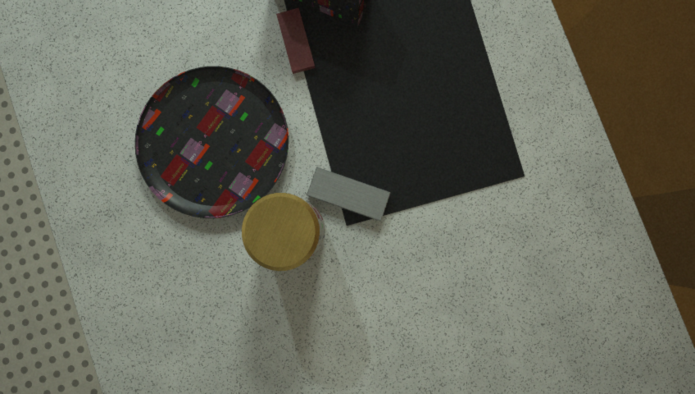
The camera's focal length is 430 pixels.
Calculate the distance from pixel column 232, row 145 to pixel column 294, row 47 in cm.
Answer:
approximately 14.1 cm
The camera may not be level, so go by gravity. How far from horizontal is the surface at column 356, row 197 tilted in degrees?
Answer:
approximately 0°
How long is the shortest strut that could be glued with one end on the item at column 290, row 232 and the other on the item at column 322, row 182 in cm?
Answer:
approximately 0.7 cm
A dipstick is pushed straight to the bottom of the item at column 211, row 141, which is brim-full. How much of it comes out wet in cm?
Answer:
approximately 1.2 cm
